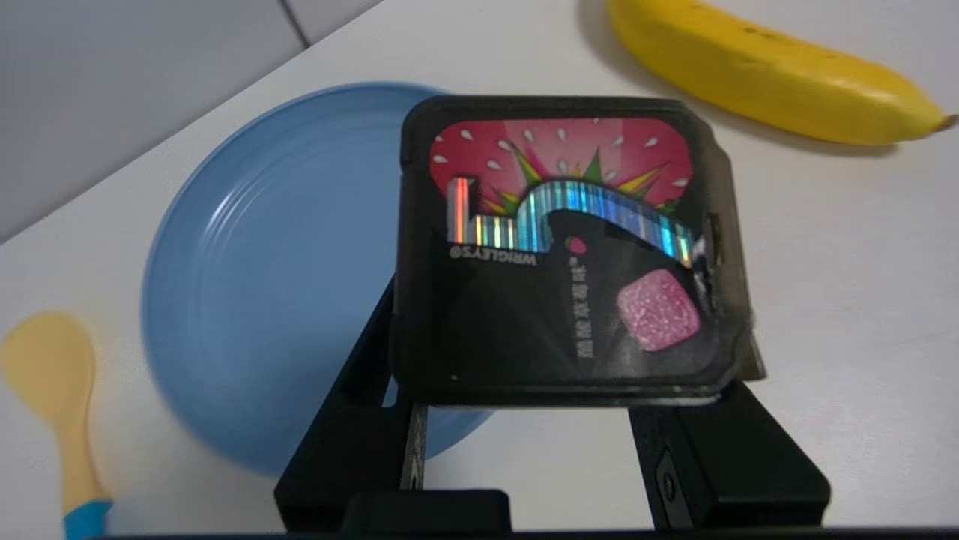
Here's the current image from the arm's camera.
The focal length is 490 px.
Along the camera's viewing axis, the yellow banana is 0.233m out.
